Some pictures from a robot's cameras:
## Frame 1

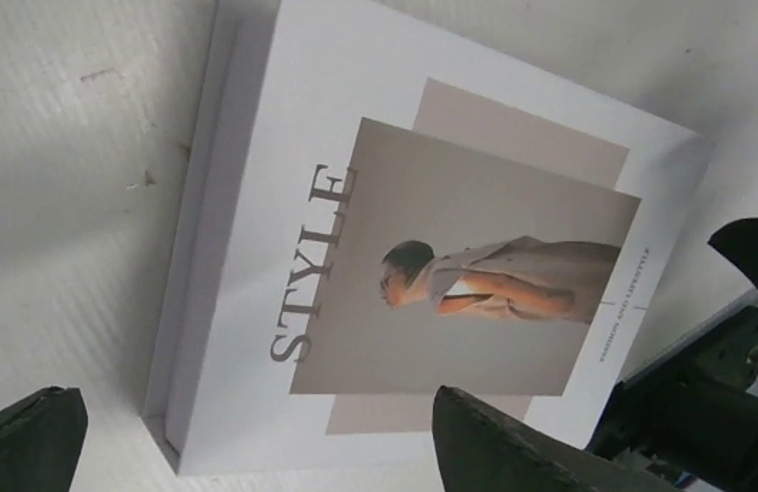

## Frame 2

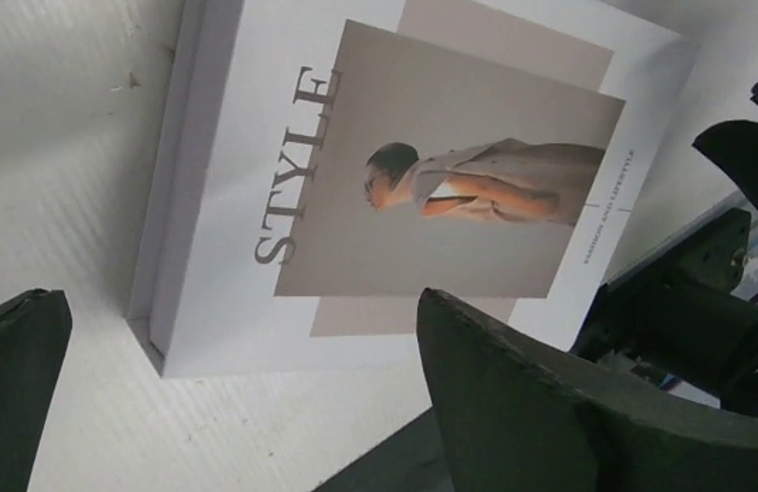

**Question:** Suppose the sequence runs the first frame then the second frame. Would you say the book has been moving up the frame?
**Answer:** yes

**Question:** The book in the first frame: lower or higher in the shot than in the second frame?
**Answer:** lower

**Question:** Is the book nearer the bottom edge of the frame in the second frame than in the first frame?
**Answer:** no

